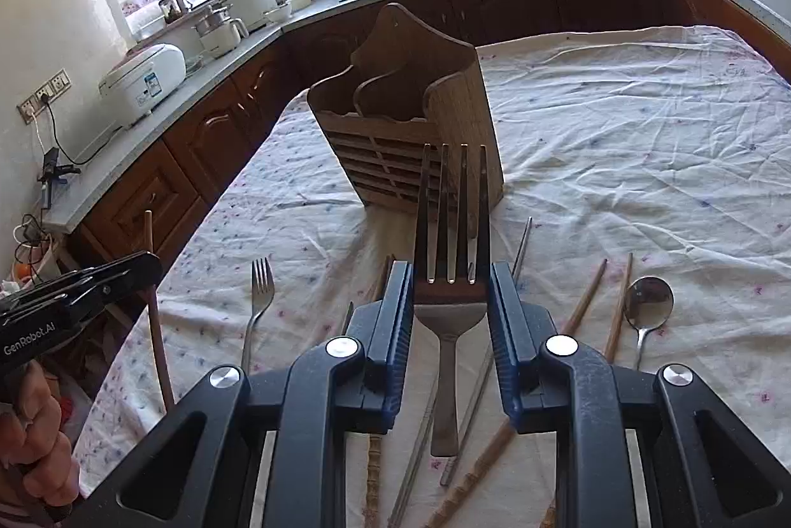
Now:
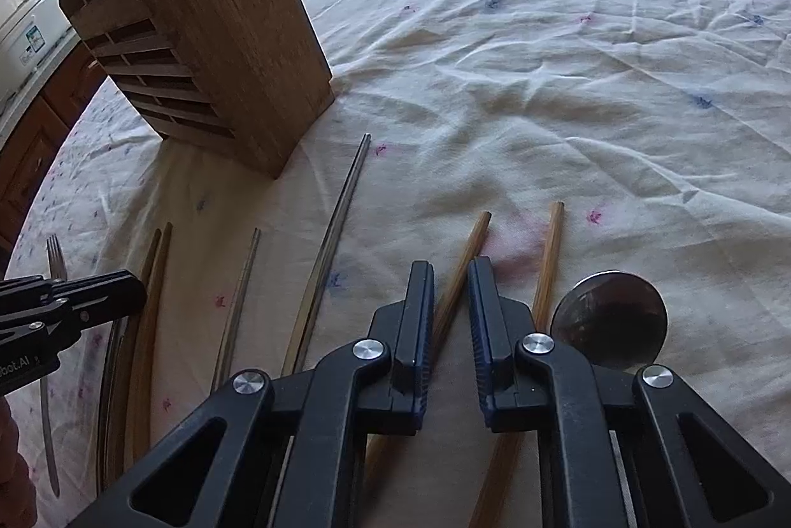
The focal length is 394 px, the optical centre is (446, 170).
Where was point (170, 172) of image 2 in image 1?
[385, 228]
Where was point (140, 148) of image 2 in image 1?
[344, 209]
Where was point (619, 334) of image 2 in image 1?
[652, 301]
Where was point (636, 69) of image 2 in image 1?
[671, 186]
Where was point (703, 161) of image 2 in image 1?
[700, 234]
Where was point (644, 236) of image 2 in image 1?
[666, 268]
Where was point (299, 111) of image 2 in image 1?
[489, 201]
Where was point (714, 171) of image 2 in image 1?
[705, 238]
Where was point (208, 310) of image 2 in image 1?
hidden
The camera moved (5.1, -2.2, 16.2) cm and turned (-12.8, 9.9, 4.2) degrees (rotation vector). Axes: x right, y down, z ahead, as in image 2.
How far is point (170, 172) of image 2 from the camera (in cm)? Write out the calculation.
In image 1: (385, 228)
Lens distortion: too large to triangulate
Estimated depth: about 20.4 cm
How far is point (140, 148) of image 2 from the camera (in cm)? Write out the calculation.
In image 1: (344, 209)
Lens distortion: too large to triangulate
Estimated depth: about 23.4 cm
